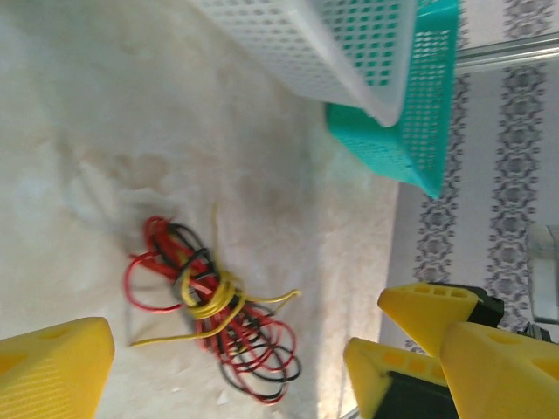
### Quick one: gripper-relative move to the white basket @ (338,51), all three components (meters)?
right 0.039, then up 0.068, then forward 0.172

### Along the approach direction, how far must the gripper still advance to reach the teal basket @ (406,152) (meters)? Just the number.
0.291

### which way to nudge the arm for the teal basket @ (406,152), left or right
right

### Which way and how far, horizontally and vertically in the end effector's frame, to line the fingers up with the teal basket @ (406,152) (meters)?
right 0.140, then down 0.032

